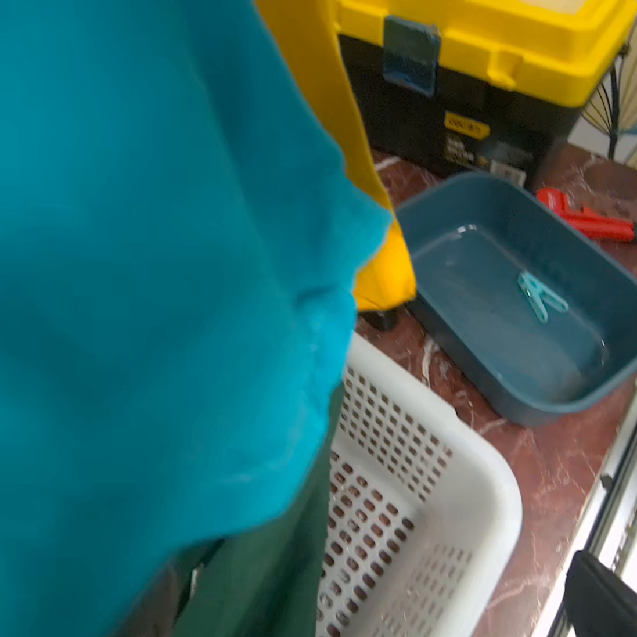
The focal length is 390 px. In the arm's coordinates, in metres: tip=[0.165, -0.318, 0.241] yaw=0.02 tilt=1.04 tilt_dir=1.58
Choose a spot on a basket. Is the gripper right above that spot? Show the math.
Basket: at (427, 504)
Where the gripper would land: (368, 599)
Error right in the picture ~ 0.044 m
Error up in the picture ~ 0.057 m
Picture right, in the arm's axes = (cos(yaw), sin(yaw)) = (cos(0.02), sin(0.02)) = (1.000, 0.020)
Picture up, in the arm's axes = (-sin(yaw), cos(yaw)) = (-0.020, 1.000)
Move = error right * picture right + error up * picture up = 0.044 * (1.000, 0.020) + 0.057 * (-0.020, 1.000) = (0.043, 0.058) m
New position = tip + move = (0.165, -0.318) + (0.043, 0.058) = (0.208, -0.260) m
Length of the move = sqrt(0.043**2 + 0.058**2) = 0.072 m
Lined up (within 0.02 m)? 0.072 >= 0.02, so no
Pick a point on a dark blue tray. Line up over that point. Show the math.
Dark blue tray: at (482, 233)
Where the gripper would land: (368, 599)
Error right in the picture ~ 0.133 m
Error up in the picture ~ 0.341 m
Picture right, in the arm's axes = (cos(yaw), sin(yaw)) = (cos(0.02), sin(0.02)) = (1.000, 0.020)
Picture up, in the arm's axes = (-sin(yaw), cos(yaw)) = (-0.020, 1.000)
Move = error right * picture right + error up * picture up = 0.133 * (1.000, 0.020) + 0.341 * (-0.020, 1.000) = (0.126, 0.344) m
New position = tip + move = (0.165, -0.318) + (0.126, 0.344) = (0.291, 0.026) m
Length of the move = sqrt(0.126**2 + 0.344**2) = 0.366 m
Already lined up (within 0.02 m)? 0.366 >= 0.02, so no
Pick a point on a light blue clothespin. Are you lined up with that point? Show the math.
Light blue clothespin: at (540, 296)
Where the gripper would land: (368, 599)
Error right in the picture ~ 0.181 m
Error up in the picture ~ 0.255 m
Picture right, in the arm's axes = (cos(yaw), sin(yaw)) = (cos(0.02), sin(0.02)) = (1.000, 0.020)
Picture up, in the arm's axes = (-sin(yaw), cos(yaw)) = (-0.020, 1.000)
Move = error right * picture right + error up * picture up = 0.181 * (1.000, 0.020) + 0.255 * (-0.020, 1.000) = (0.176, 0.259) m
New position = tip + move = (0.165, -0.318) + (0.176, 0.259) = (0.341, -0.059) m
Length of the move = sqrt(0.176**2 + 0.259**2) = 0.313 m
Lined up (within 0.02 m)? 0.313 >= 0.02, so no
